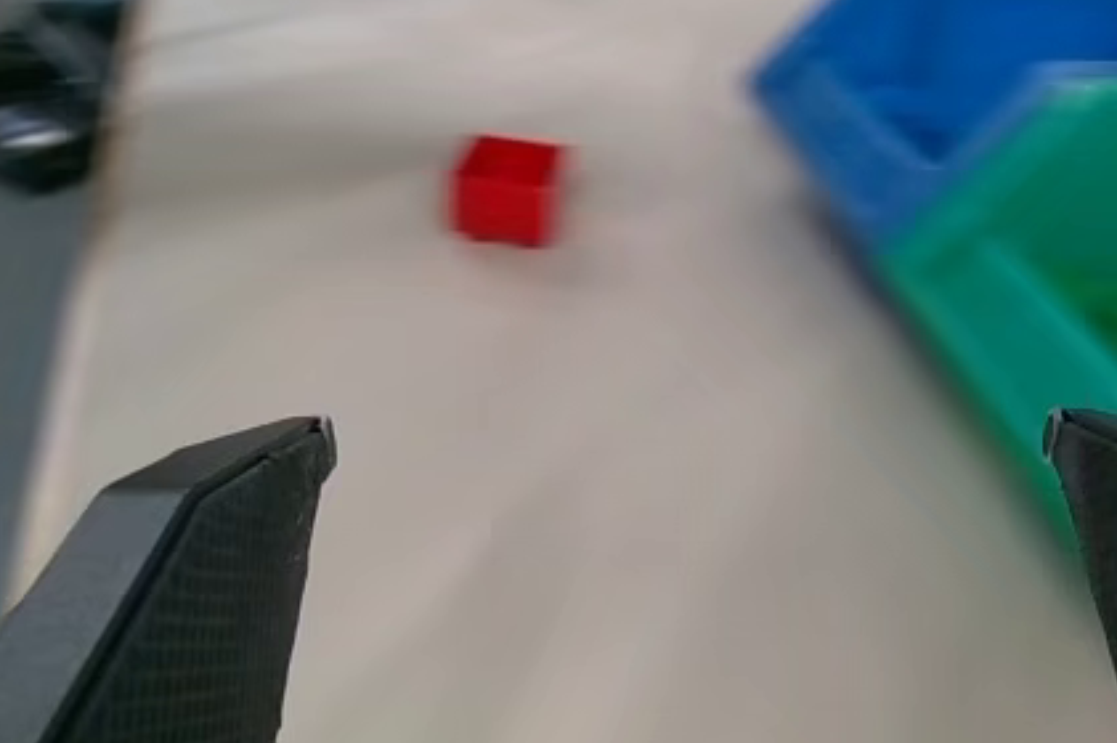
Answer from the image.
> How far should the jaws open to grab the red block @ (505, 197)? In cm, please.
3.1 centimetres
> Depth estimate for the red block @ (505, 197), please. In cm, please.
30.3 centimetres
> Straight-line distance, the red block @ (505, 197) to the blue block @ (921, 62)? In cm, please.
15.8 centimetres
